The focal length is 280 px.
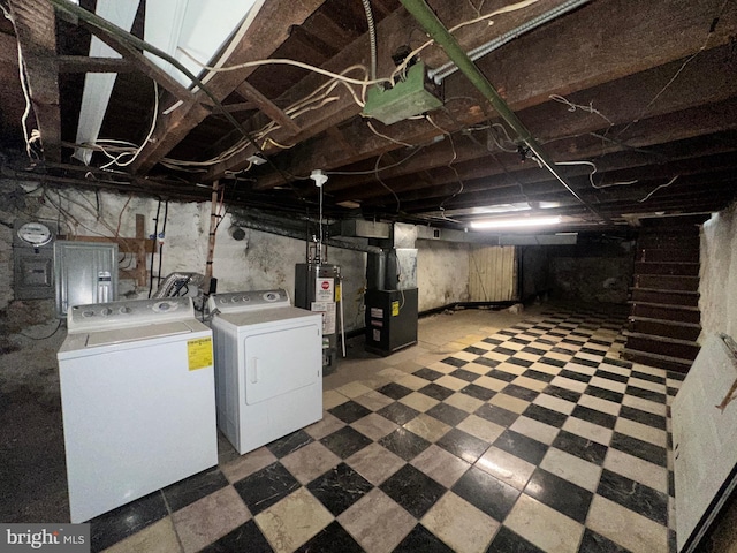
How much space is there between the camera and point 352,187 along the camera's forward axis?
3.15 meters

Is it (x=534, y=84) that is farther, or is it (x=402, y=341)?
(x=402, y=341)

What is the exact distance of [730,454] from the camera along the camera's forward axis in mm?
1316

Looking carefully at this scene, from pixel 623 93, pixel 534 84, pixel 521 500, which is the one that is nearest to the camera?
pixel 534 84

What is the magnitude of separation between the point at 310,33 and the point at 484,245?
696cm

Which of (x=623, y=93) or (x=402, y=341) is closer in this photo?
(x=623, y=93)

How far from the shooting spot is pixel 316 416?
2.40 m

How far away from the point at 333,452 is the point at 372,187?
2.52m

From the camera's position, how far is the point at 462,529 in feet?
4.90

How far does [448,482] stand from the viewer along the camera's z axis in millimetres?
1795

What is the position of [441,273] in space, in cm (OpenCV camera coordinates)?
(172, -7, 663)

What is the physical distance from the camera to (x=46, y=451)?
6.48 feet

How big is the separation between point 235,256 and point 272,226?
0.59 m

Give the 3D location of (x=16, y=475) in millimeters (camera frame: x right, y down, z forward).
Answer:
(-2191, 1237, 1762)

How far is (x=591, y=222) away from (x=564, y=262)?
549 cm

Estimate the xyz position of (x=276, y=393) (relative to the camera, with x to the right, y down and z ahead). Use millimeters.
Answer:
(-697, 890, 2154)

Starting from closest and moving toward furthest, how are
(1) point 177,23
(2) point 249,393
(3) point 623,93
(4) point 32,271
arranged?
1. (1) point 177,23
2. (3) point 623,93
3. (2) point 249,393
4. (4) point 32,271

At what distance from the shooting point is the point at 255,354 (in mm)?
2016

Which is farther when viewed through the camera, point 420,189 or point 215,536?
point 420,189

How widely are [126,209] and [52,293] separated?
0.95 meters

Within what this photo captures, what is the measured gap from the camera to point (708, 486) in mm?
1348

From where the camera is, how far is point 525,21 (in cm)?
88

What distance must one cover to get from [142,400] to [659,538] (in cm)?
288
